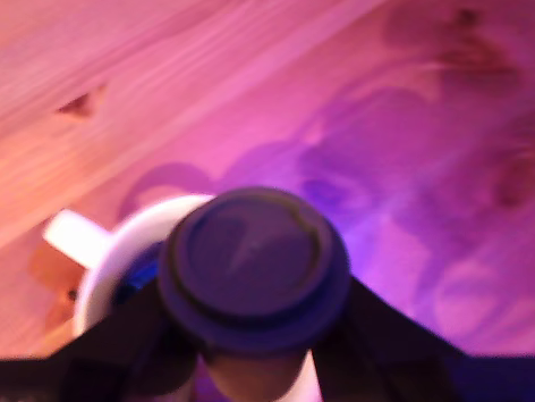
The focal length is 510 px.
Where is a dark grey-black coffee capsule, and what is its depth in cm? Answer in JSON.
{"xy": [255, 265], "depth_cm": 8.7}
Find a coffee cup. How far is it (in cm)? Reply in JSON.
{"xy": [109, 260], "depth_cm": 17.3}
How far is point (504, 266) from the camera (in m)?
0.267
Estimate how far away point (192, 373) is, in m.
0.108
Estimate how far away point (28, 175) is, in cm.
25.6
